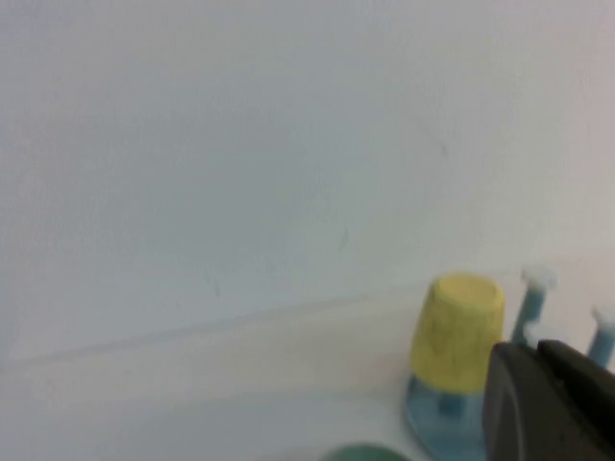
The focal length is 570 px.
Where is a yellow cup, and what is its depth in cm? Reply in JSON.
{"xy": [457, 331], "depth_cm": 46.1}
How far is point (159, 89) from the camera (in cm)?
49.9
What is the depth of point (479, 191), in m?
0.678
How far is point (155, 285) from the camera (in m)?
0.591
